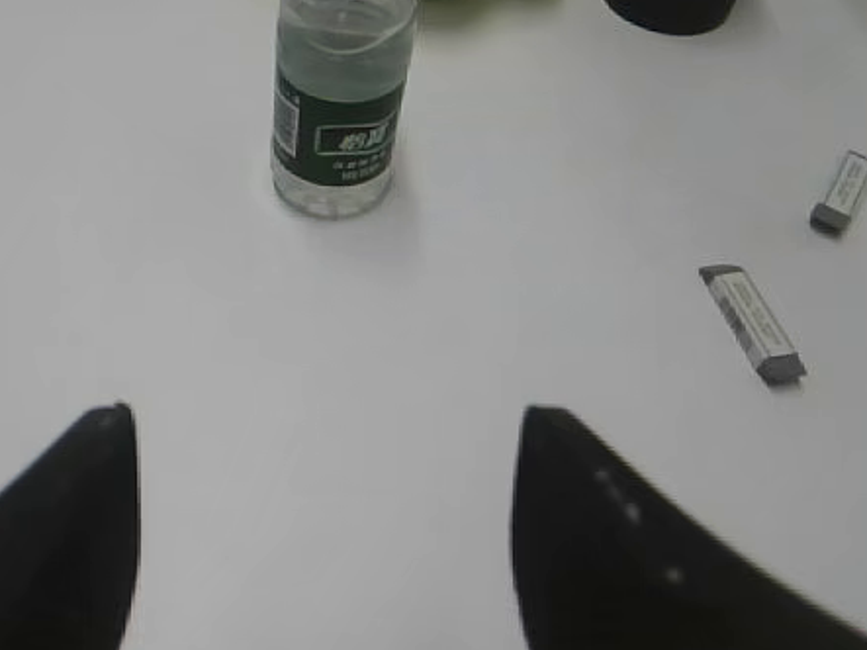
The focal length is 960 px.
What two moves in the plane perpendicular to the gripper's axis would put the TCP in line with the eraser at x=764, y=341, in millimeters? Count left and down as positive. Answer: -193, 123
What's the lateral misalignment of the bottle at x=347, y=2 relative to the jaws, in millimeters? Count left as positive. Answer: -13
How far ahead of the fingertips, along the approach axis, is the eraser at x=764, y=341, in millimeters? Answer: 270
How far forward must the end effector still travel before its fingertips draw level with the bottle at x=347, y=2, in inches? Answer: 11.2
